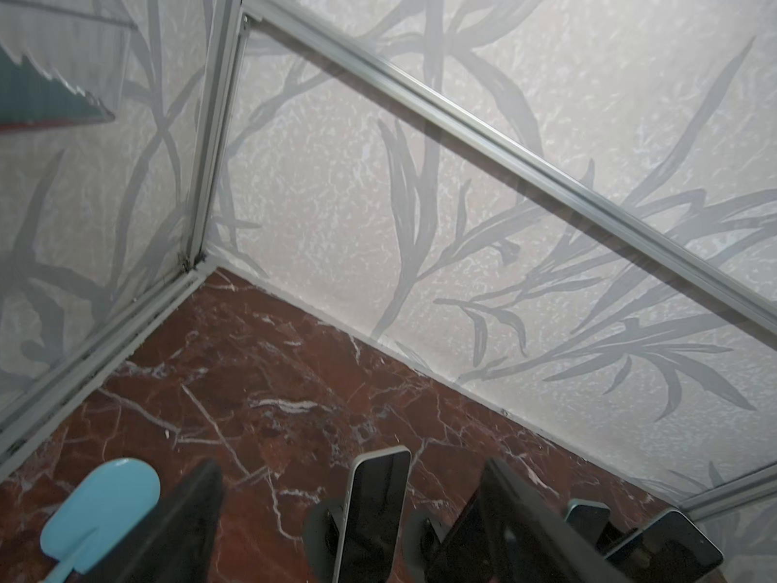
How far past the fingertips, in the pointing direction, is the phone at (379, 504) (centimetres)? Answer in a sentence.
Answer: In the gripper's forward direction, the gap from the tips to the phone at (379, 504) measures 13.9 cm.
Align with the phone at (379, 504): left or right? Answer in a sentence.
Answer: Relative to my fingers, the phone at (379, 504) is on my right.
